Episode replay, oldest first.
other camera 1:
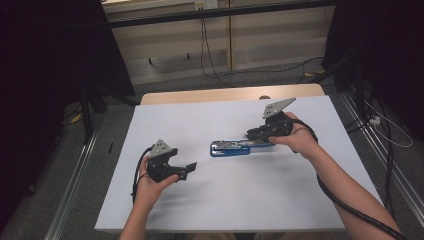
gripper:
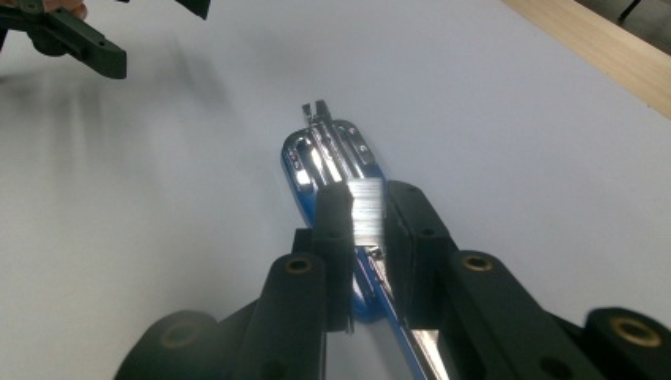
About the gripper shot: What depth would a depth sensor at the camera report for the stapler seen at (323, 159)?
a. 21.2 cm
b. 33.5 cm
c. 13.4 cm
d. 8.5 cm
a

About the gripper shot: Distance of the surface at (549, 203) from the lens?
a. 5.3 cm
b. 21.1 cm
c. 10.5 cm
b

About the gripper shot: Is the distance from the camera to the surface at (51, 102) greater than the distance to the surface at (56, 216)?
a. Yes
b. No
a

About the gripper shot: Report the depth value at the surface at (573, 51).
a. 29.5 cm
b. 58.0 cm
a

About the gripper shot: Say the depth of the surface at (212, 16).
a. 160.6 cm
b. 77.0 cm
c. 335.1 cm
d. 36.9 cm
d

